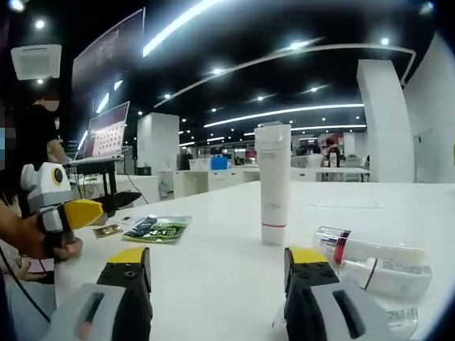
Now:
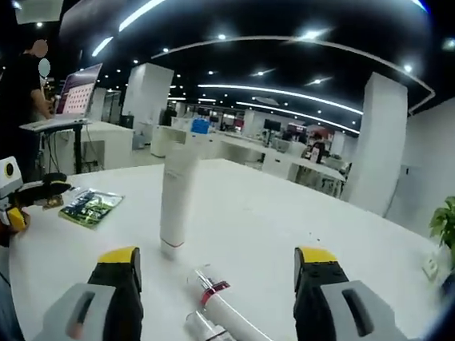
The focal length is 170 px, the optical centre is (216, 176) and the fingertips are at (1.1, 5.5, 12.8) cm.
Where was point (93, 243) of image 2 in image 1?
[181, 255]
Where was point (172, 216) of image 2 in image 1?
[275, 194]
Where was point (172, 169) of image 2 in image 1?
[266, 149]
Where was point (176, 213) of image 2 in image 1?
[280, 191]
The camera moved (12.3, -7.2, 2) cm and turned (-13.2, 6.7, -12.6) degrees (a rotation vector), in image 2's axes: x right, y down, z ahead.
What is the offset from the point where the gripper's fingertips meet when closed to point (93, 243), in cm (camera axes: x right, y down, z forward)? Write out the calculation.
Match in image 1: (181, 255)
Lens distortion: too large to triangulate
Estimated depth ≈ 22.6 cm
Right of the camera ≈ -22.2 cm
Down from the camera ≈ 12.0 cm
From the fingertips = (right, down, depth) - fingertips = (-22.2, 12.0, 22.6) - (1.1, 5.5, 12.8) = (-23.3, 6.5, 9.8) cm
Would closing now pinch that exact spot? no
